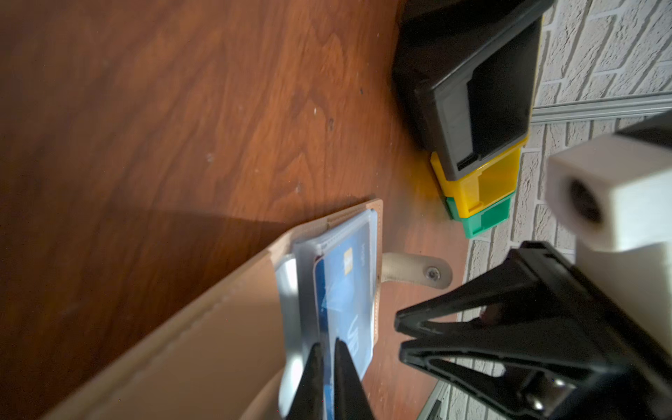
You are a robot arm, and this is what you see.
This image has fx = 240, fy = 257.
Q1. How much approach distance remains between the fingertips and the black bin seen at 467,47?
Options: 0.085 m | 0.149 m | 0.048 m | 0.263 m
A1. 0.085 m

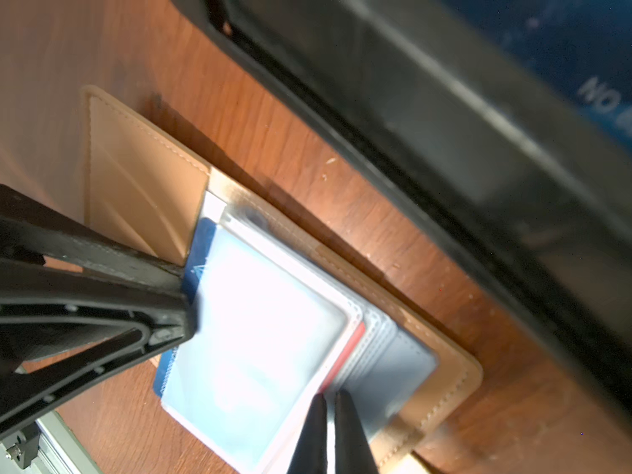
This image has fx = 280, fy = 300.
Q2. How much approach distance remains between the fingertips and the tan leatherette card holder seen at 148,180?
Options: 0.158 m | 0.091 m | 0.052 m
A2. 0.052 m

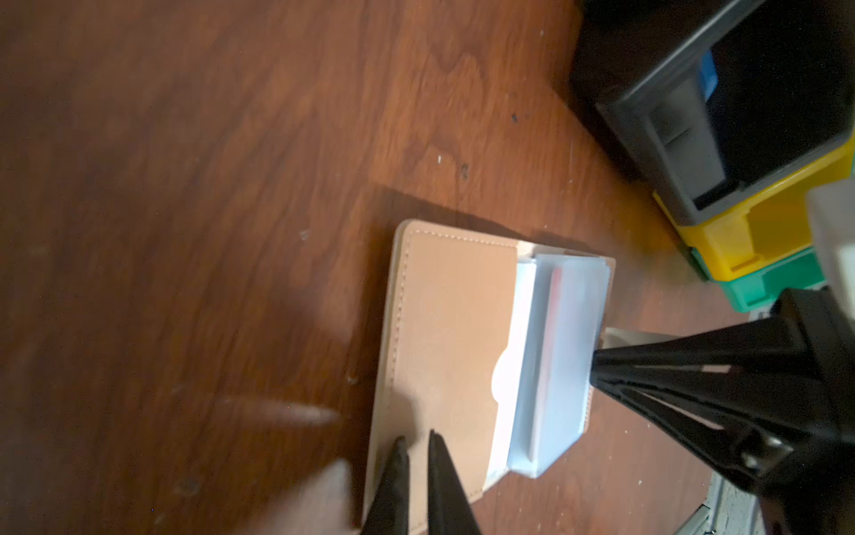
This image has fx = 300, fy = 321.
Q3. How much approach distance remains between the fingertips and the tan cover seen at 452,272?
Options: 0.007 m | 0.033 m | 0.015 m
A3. 0.033 m

